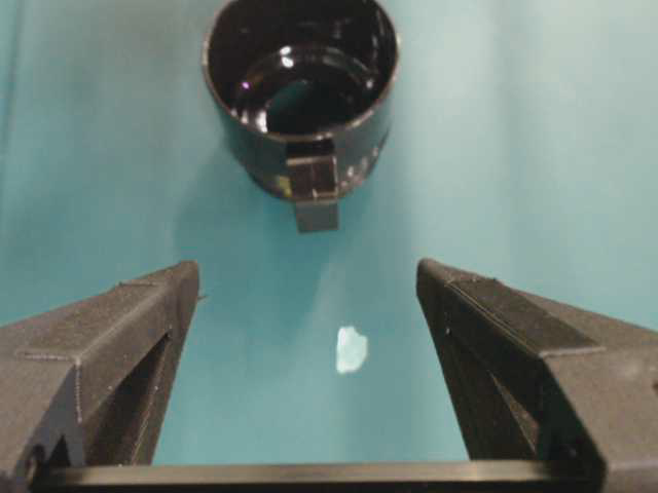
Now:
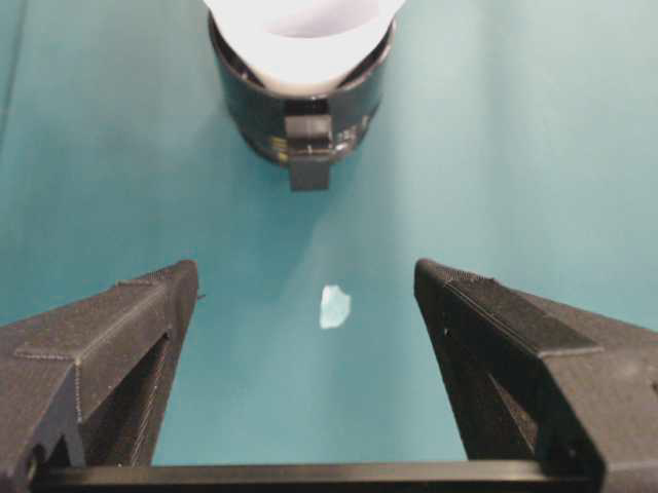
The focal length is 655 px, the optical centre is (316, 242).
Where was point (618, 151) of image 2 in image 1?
[643, 167]
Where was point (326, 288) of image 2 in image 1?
[341, 329]
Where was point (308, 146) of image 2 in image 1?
[313, 190]
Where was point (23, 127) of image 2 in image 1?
[22, 174]
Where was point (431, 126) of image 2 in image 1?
[443, 151]
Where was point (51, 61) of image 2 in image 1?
[48, 102]
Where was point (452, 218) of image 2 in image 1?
[470, 248]
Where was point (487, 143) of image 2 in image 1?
[504, 165]
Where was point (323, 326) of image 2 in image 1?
[339, 369]
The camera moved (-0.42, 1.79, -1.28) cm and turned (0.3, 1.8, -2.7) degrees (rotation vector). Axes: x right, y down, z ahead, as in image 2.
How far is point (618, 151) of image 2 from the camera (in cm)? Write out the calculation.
Match in image 1: (643, 167)
Lens distortion: small
Corrected for the turn = (643, 167) rotated by (-0.3, -1.8, 2.7) degrees = (621, 186)
Disparity in y = 186 - 151 = 35 px
Pixels from centre = 186 - 242 = -56 px
Depth = (focal length * move down - pixels from centre * move ahead) / disparity = (655 * 1.79 - (-56) * (-1.28)) / 35 = (1172.45 - 71.68) / 35 = 1100.77 / 35 = 31.5 cm
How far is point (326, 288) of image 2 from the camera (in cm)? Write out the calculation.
Match in image 1: (341, 329)
Lens distortion: small
Corrected for the turn = (341, 329) rotated by (-0.3, -1.8, 2.7) degrees = (316, 333)
Disparity in y = 333 - 288 = 45 px
Pixels from centre = 333 - 242 = 91 px
Depth = (focal length * move down - pixels from centre * move ahead) / disparity = (655 * 1.79 - 91 * (-1.28)) / 45 = (1172.45 - (-116.48)) / 45 = 1288.93 / 45 = 28.6 cm
